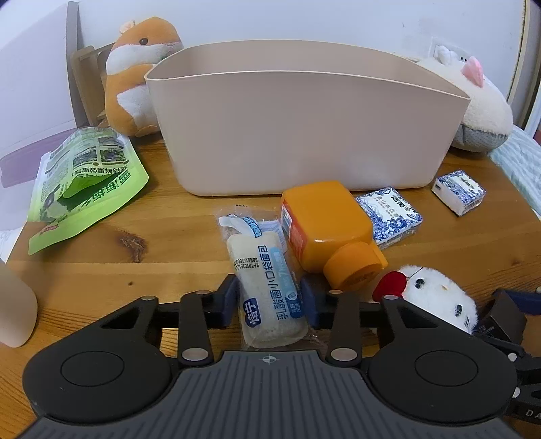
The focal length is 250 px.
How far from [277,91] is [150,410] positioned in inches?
6.59

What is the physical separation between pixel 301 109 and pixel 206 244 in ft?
0.410

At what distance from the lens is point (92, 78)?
355 millimetres

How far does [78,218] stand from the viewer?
0.686 feet

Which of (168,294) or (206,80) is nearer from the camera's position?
(206,80)

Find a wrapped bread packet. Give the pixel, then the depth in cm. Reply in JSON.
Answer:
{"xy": [264, 284], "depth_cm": 13.7}

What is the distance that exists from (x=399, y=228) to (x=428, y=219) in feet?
0.204

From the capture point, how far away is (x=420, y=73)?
0.238 metres

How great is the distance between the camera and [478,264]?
0.177m

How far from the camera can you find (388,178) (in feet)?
0.721

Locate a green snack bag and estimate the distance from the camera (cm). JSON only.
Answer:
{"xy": [81, 182], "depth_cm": 21.6}

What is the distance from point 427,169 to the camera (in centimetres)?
21.7

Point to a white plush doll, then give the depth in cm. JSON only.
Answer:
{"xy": [436, 297], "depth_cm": 11.2}

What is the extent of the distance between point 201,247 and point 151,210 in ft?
0.239

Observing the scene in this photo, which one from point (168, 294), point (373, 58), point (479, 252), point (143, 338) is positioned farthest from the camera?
point (373, 58)

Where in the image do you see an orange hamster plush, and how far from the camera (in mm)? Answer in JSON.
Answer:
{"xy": [135, 74], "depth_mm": 233}

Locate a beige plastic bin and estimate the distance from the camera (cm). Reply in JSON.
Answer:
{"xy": [304, 128], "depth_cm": 17.1}

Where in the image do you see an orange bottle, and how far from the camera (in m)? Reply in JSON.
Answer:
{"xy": [325, 230], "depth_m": 0.155}

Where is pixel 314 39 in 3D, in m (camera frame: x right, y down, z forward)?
(0.092, -0.371, 0.413)

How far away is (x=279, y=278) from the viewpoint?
0.141m

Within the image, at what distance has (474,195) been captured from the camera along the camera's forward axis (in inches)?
8.42

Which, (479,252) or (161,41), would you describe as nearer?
(479,252)

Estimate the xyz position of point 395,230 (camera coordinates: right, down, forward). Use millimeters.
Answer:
(101, 8, 184)
